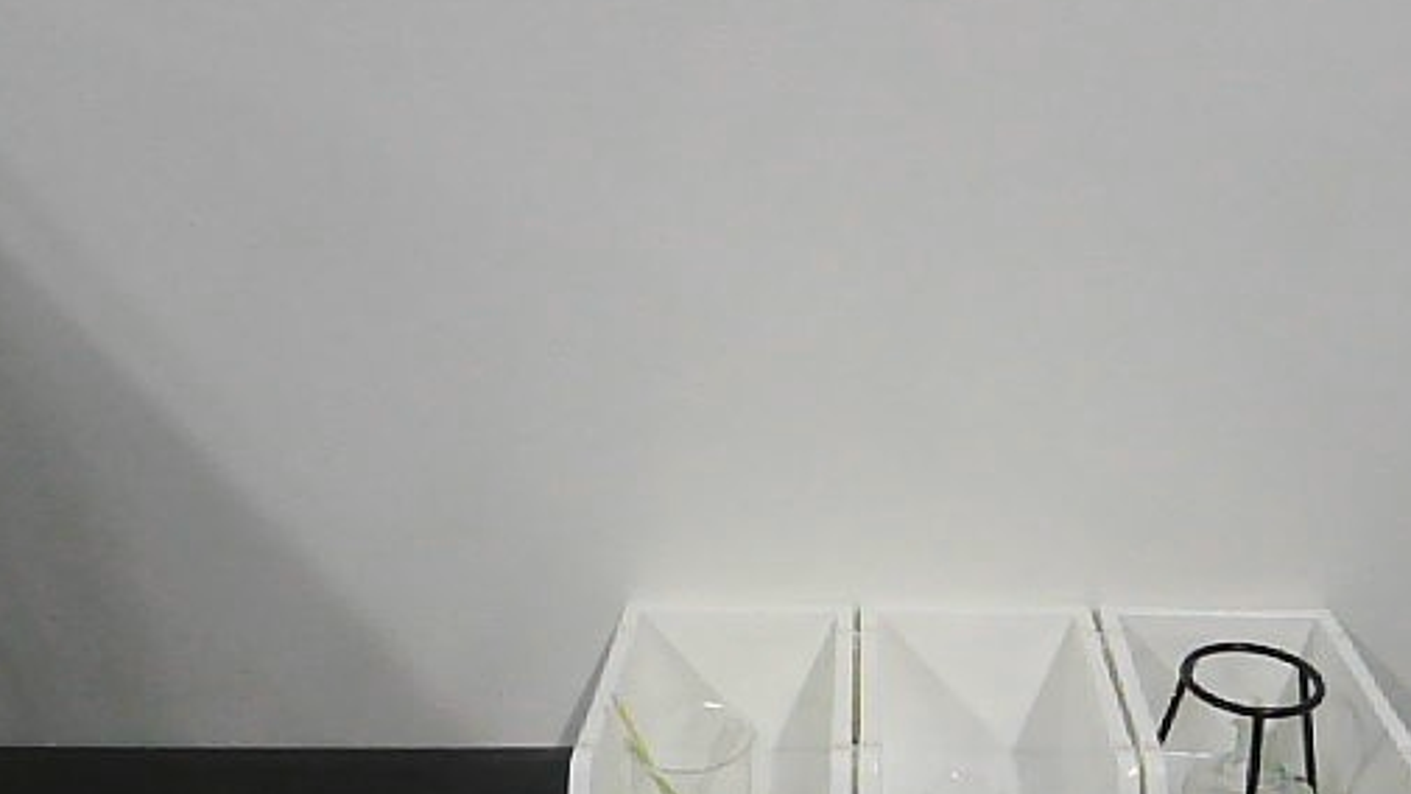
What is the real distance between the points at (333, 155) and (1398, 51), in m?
0.617
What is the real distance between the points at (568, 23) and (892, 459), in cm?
31.8
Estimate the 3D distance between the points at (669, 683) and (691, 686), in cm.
1.5
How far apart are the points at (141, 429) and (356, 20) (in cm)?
29.5
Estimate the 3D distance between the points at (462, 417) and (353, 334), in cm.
8.1
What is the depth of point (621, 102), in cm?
79.0
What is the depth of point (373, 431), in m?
0.875
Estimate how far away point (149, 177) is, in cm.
81.0
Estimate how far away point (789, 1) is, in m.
0.768
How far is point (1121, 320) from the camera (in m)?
0.842
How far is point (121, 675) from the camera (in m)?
0.944
